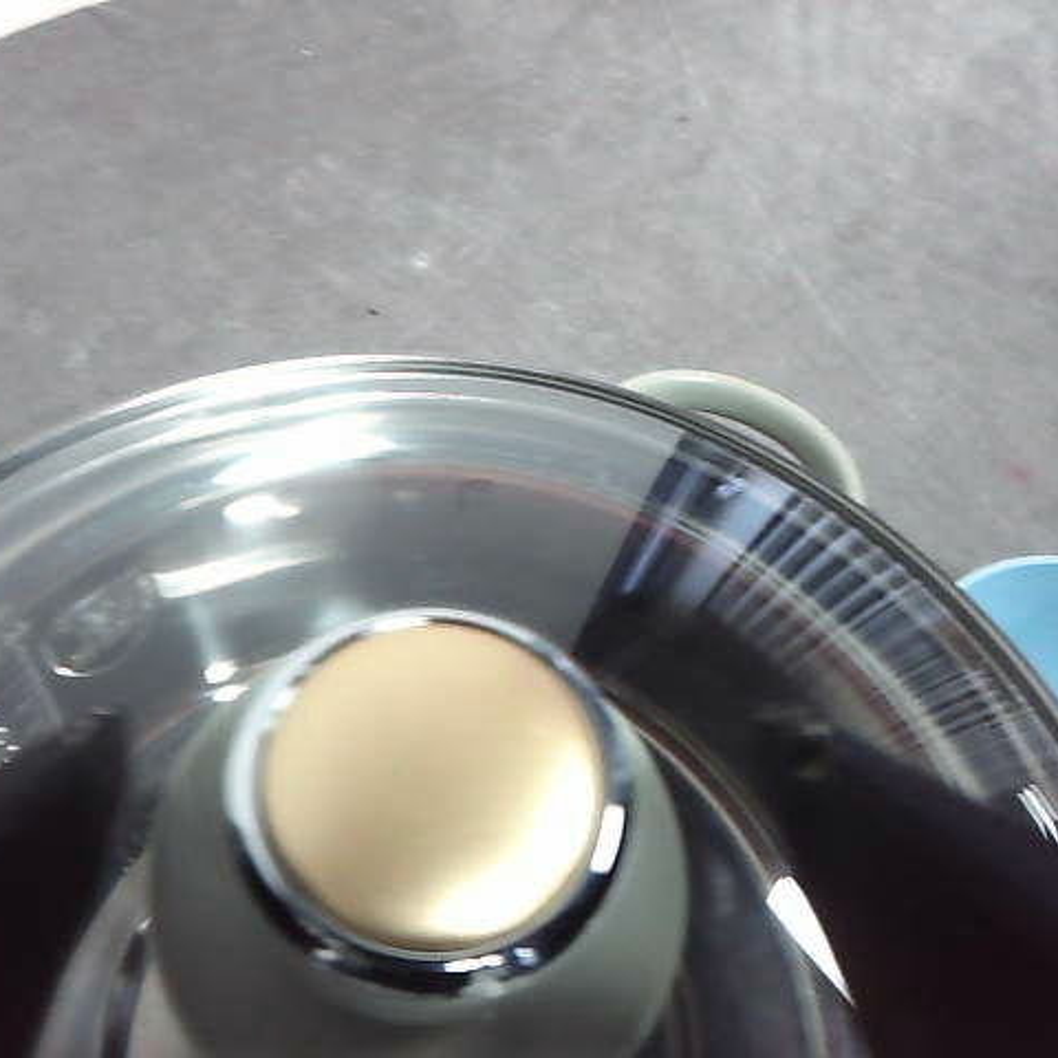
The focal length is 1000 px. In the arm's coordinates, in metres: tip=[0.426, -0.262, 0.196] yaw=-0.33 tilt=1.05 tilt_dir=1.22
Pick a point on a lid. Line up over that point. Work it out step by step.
Lid: pixel (142, 567)
Going straight down, the gripper lands at: (443, 732)
Offset right in the image ≈ -0.059 m
Offset up in the image ≈ 0.058 m
Image right, in the arm's axes = (cos(yaw), sin(yaw)) = (cos(-0.33), sin(-0.33)) = (0.946, -0.324)
Image up, in the arm's axes = (-sin(yaw), cos(yaw)) = (0.324, 0.946)
Move = offset right × image right + offset up × image up = -0.059 × (0.946, -0.324) + 0.058 × (0.324, 0.946) = (-0.037, 0.074) m
Goal = tip + move = (0.426, -0.262) + (-0.037, 0.074) = (0.389, -0.188) m
Length of the move = √((-0.037)² + 0.074²) = 0.083 m
Lined up already (within 0.02 m)? 0.083 ≥ 0.02, so no
